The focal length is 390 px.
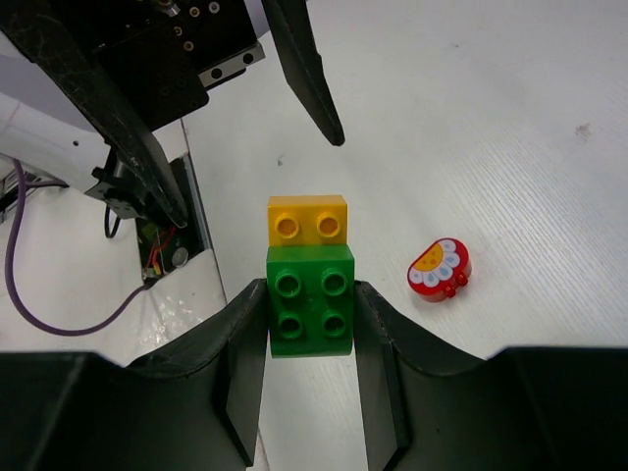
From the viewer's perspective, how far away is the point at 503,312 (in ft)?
1.15

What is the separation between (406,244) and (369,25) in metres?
0.36

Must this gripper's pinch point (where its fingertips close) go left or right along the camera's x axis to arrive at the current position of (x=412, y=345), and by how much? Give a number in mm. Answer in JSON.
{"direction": "right", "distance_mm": 22}

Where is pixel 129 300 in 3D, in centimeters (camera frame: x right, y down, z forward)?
(-27.4, 10.1, 58.0)

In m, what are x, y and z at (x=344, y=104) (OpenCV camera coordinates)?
(0.047, -0.179, 0.534)

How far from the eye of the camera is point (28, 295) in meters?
0.71

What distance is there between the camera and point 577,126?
0.38m

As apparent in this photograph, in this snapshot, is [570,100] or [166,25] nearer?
[166,25]

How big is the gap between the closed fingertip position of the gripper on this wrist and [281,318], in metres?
0.02

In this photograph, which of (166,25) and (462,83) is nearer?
(166,25)

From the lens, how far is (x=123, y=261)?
2.045 feet

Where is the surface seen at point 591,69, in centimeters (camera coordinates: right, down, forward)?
(29.2, -17.1, 39.7)

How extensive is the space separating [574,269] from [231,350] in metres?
0.36

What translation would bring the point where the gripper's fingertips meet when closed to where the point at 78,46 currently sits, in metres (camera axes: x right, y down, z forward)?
(-0.095, -0.097, 0.006)

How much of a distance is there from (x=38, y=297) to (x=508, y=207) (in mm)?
772

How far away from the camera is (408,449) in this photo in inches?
2.59

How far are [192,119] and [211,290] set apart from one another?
1.109 feet

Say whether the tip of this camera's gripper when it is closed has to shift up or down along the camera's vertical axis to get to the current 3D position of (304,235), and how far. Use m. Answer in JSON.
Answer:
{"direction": "up", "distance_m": 0.020}

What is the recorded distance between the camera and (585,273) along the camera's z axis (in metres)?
0.33

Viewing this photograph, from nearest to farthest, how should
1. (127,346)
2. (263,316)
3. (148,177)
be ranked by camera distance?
(263,316), (148,177), (127,346)

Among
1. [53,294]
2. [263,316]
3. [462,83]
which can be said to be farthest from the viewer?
[53,294]

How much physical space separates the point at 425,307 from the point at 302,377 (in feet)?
0.49

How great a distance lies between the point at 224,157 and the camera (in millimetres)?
607

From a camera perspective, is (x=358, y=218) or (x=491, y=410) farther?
(x=358, y=218)

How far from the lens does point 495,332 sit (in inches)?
13.67

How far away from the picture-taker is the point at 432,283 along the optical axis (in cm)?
35.8

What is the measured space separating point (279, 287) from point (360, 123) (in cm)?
41.5
